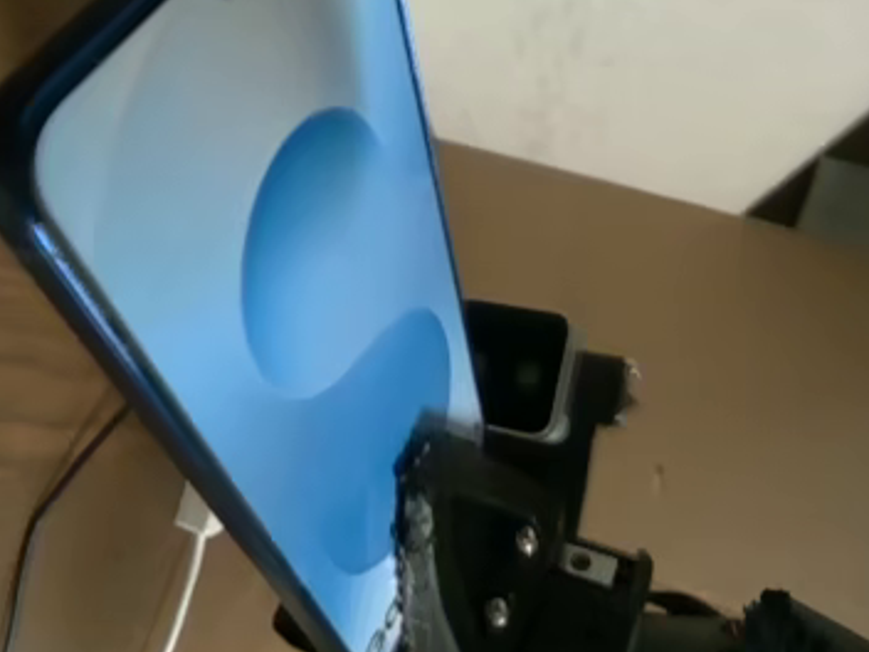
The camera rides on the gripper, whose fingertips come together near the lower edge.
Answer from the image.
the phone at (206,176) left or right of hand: left
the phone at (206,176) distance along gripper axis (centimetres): 2.0
